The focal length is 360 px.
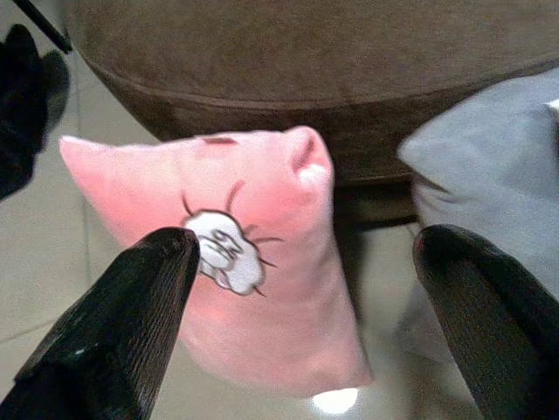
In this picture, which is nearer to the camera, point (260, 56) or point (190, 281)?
point (190, 281)

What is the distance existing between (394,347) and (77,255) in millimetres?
624

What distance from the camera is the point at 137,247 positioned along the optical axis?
0.08 metres

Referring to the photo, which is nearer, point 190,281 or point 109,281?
point 109,281

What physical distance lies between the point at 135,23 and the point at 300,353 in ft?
1.14

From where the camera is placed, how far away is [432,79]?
0.778 feet

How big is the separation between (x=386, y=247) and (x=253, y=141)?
36.3 cm

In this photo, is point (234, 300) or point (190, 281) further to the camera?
point (234, 300)

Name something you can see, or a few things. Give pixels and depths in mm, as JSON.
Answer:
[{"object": "pink pillow", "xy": [237, 289], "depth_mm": 301}]

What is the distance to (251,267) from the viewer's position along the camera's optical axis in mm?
286

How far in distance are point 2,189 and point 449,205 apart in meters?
0.99

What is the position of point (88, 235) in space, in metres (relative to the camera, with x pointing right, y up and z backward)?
(-0.399, -0.054, -0.729)

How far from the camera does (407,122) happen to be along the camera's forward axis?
0.26 meters

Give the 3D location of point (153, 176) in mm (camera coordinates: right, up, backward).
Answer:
(-103, 27, -284)

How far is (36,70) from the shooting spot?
36.10 inches

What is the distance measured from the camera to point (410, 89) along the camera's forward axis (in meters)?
0.24

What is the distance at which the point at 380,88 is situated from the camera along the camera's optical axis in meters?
0.24

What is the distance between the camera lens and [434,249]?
0.308ft
